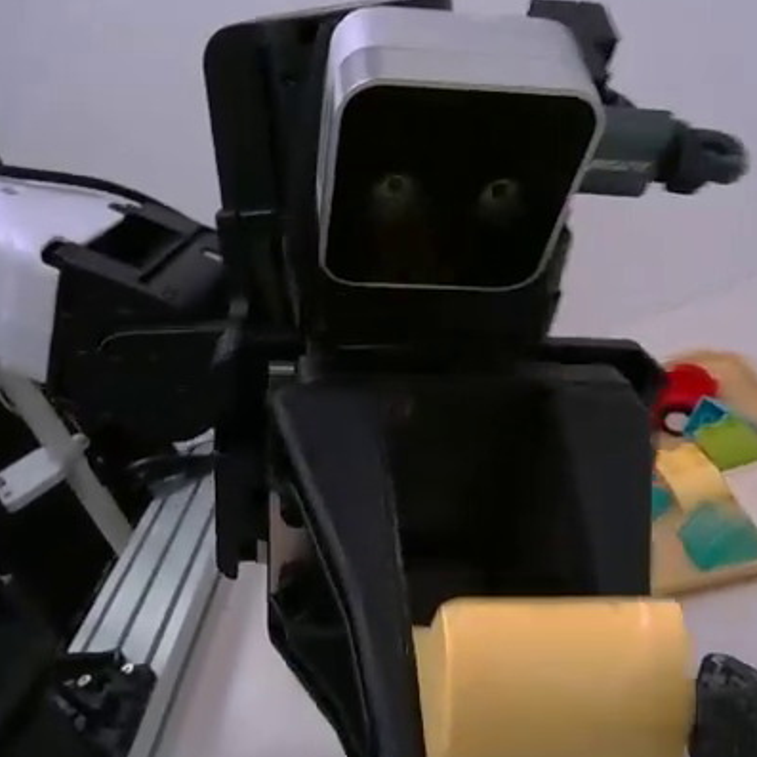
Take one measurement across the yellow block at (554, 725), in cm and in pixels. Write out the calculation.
True size ≈ 3.3 cm
Edges: (423, 728), (692, 722)
Apparent size = sqrt((692 - 423)^2 + (728 - 722)^2) = 269 px
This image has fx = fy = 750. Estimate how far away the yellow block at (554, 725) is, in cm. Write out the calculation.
Depth = focal length * true size / apparent size = 750 * 3.3 / 269 = 9.2 cm
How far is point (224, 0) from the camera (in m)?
0.654
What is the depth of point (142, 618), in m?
0.645
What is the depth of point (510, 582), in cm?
16.5
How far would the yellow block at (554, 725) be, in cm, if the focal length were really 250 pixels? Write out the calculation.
Depth = focal length * true size / apparent size = 250 * 3.3 / 269 = 3.1 cm
